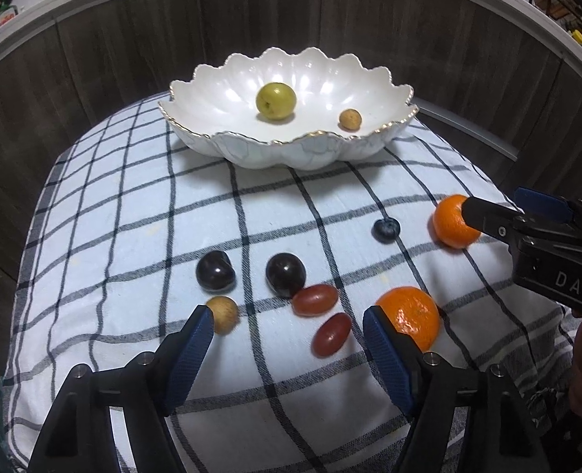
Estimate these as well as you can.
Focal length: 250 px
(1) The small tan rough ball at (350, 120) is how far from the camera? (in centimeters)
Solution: 25.7 centimeters
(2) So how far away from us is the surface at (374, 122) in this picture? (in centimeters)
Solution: 27.1 centimeters
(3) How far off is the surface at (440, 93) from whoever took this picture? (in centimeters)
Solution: 45.2 centimeters
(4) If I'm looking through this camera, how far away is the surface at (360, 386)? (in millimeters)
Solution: 126 millimeters
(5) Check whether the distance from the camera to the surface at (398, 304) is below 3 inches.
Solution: no
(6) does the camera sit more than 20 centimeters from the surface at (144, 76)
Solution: yes
